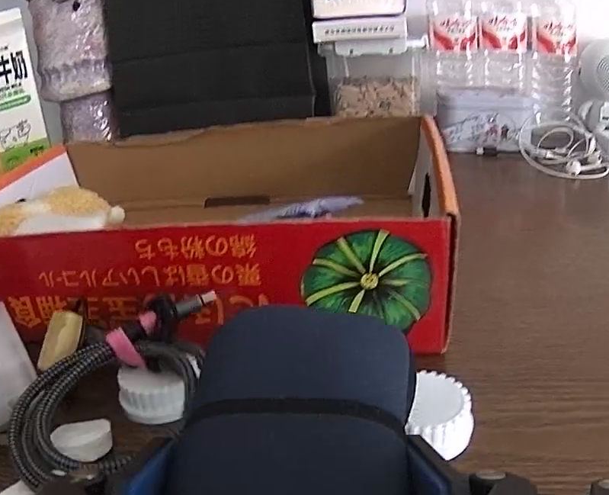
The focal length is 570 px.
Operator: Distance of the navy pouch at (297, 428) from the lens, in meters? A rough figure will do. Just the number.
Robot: 0.12
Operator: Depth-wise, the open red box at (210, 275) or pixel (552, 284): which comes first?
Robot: open red box at (210, 275)
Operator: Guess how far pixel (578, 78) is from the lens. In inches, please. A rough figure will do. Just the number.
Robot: 25
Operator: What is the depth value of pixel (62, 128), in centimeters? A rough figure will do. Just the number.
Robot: 73
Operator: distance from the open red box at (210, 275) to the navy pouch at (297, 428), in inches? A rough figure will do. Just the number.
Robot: 6
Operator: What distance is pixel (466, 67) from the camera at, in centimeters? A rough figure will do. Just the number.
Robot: 64
